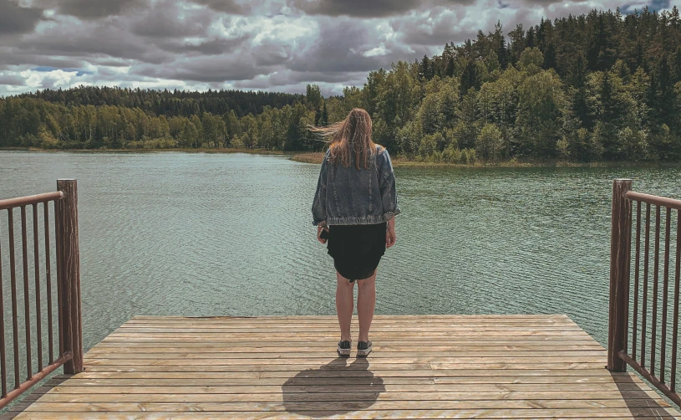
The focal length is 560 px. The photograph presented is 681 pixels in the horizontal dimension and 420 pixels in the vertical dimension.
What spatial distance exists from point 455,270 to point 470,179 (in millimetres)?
31414

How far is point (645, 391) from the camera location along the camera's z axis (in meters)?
3.83

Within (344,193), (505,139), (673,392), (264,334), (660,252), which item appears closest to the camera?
(673,392)

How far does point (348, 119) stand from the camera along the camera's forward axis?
4.23m

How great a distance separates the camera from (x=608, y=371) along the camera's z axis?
4.20 metres

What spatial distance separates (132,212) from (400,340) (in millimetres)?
22479

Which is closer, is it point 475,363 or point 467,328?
point 475,363

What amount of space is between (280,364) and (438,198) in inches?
1034

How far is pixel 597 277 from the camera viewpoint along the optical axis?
12703 mm

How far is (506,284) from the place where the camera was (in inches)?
485

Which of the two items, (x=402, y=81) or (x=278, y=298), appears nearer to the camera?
(x=278, y=298)

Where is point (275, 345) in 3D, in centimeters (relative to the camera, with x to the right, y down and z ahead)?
(-55, 115, 475)

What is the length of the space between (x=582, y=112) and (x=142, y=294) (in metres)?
73.1

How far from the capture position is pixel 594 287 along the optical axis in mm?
11820

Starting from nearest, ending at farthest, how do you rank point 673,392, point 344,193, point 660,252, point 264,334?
1. point 673,392
2. point 344,193
3. point 264,334
4. point 660,252

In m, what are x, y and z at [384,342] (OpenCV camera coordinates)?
(0.38, 1.14, 4.84)

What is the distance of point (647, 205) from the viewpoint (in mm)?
3750

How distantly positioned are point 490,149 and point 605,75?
23643 millimetres

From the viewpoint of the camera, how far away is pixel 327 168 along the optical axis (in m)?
4.22

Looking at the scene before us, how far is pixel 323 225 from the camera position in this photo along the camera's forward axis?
14.2ft

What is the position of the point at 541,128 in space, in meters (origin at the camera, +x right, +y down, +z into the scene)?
(25.63, -10.37, 71.38)

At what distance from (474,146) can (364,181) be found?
6891cm

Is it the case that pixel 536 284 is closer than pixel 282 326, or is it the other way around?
pixel 282 326
